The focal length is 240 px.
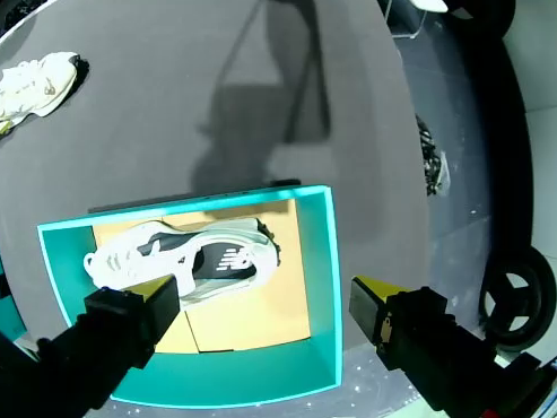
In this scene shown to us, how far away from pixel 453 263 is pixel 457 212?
392mm

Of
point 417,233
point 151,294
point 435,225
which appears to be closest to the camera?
point 151,294

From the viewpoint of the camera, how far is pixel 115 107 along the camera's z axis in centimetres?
31.6

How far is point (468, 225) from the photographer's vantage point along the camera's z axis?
1417 millimetres

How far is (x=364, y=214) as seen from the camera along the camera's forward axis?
0.407m

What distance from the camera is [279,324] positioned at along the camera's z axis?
0.394m

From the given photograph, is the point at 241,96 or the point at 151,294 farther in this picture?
the point at 241,96

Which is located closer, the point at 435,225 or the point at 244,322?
the point at 244,322

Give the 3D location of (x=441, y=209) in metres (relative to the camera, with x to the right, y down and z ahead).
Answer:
(1.088, 0.021, 1.335)

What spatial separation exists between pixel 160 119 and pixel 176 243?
207mm

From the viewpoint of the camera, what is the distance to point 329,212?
251 millimetres

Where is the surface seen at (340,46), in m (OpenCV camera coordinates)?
(0.121, -0.308, 0.370)

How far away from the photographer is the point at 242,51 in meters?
0.343

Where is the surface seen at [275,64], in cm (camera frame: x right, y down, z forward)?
(-0.5, -24.4, 35.5)

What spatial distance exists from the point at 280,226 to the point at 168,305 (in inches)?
11.42

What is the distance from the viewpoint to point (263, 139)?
0.365 meters

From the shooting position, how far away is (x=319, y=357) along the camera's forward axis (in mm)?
348

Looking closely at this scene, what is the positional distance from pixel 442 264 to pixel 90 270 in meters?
1.866

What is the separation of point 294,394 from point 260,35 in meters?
0.586

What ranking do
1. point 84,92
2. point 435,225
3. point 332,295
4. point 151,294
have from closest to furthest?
1. point 151,294
2. point 332,295
3. point 84,92
4. point 435,225

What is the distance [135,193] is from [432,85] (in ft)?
5.815

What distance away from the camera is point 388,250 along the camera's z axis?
424 mm

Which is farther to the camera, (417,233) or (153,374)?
(417,233)
